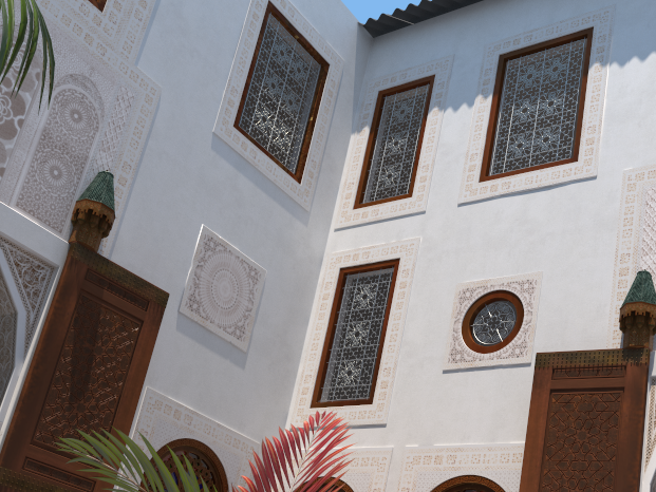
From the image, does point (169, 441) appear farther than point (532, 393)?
Yes

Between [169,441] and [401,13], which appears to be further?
[401,13]

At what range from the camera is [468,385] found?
16.2 feet

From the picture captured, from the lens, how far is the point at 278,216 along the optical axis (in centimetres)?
590

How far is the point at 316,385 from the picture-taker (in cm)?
565

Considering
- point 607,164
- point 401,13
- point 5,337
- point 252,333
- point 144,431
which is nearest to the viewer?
point 5,337

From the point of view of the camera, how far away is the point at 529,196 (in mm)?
5356

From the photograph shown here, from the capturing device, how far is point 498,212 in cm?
544

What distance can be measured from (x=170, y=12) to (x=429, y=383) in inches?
99.3

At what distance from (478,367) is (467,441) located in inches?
16.9

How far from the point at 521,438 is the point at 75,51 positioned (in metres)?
2.96

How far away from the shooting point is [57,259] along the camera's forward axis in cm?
456

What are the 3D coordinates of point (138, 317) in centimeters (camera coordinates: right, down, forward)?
(-95, 36, 475)

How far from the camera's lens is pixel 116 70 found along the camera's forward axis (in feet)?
16.6

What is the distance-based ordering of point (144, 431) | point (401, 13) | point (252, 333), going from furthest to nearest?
point (401, 13) > point (252, 333) > point (144, 431)

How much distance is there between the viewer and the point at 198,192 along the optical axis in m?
5.39

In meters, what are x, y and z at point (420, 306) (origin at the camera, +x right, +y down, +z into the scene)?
(0.55, 0.36, 5.44)

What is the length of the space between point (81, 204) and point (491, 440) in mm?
2360

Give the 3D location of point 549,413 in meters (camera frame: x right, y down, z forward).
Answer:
(1.09, 0.82, 4.42)

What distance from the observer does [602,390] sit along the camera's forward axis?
4344mm

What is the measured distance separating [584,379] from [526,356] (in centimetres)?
44

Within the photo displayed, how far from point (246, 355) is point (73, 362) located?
1267 millimetres

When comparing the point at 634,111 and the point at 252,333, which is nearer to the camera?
the point at 634,111
